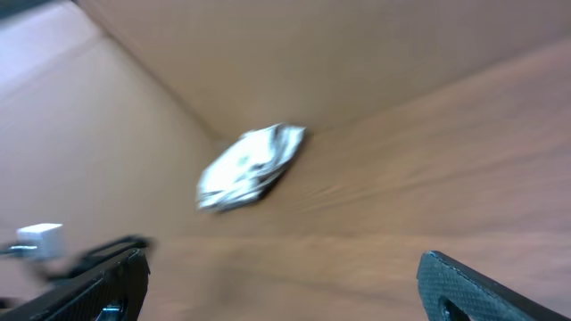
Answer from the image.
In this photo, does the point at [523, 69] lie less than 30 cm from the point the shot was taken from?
nope

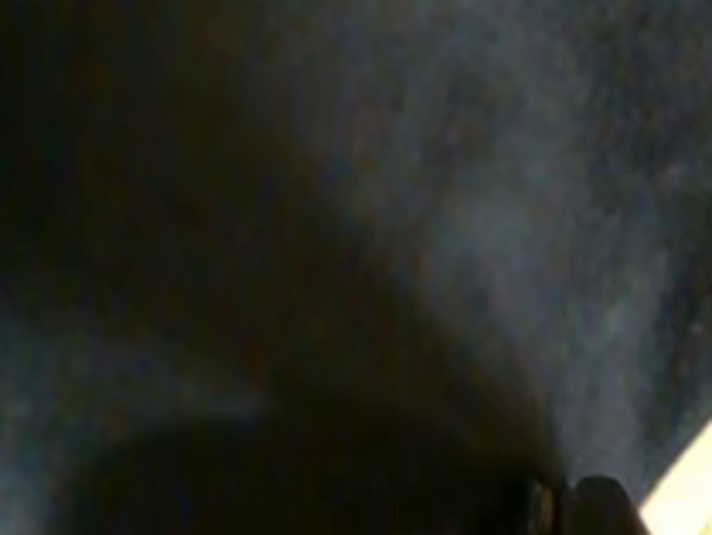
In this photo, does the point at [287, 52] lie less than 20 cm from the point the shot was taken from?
yep

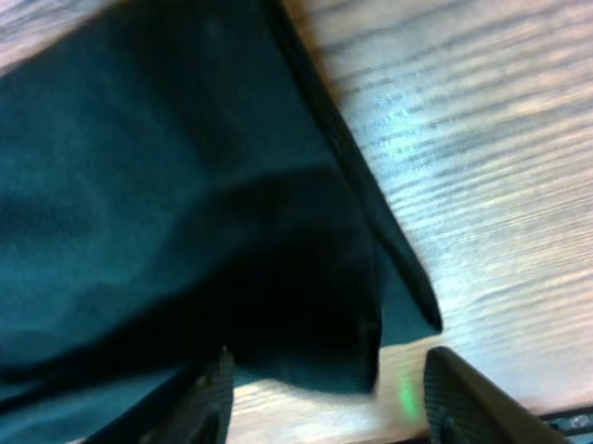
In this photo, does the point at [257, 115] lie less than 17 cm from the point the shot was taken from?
yep

